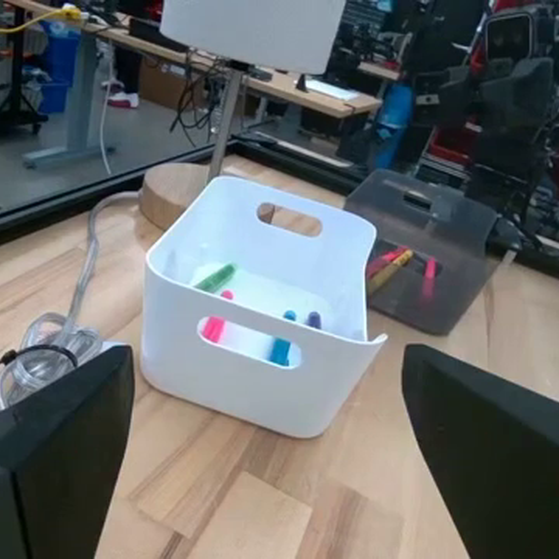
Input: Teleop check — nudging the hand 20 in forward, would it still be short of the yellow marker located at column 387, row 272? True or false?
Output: False.
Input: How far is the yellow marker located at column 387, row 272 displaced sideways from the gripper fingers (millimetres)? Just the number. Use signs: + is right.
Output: 130
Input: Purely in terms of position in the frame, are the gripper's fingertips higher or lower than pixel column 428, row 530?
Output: Higher.
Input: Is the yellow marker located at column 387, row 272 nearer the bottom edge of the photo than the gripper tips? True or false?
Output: False.
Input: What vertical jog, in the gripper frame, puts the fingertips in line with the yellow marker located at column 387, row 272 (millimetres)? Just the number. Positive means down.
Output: 87
